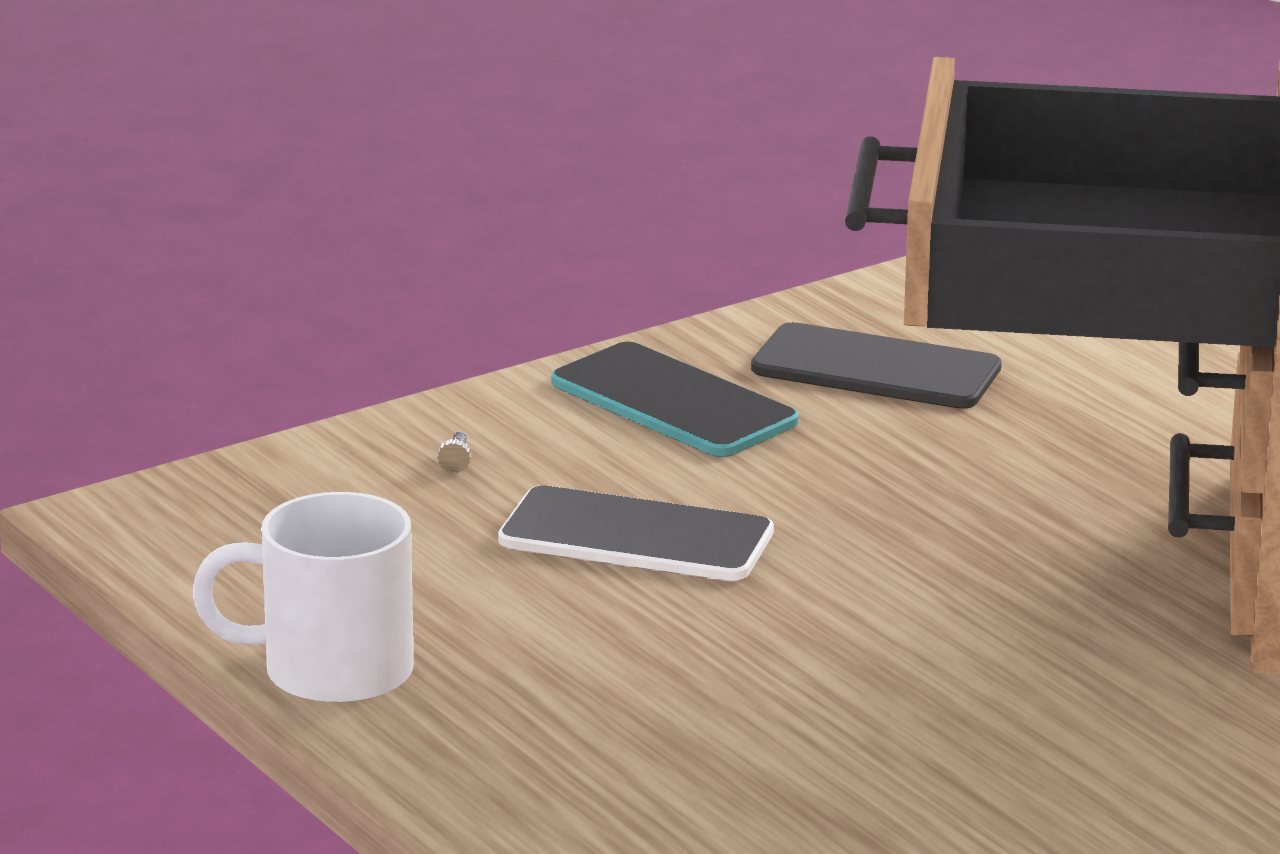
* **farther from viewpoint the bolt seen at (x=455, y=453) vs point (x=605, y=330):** Point (x=605, y=330).
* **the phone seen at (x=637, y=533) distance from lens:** 2.34 m.
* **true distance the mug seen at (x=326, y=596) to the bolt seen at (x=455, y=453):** 0.28 m.
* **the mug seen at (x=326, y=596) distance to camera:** 2.16 m.
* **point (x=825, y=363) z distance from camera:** 2.54 m.
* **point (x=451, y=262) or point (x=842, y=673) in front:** Point (x=842, y=673).
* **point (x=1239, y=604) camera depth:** 2.22 m.
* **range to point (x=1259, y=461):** 2.18 m.
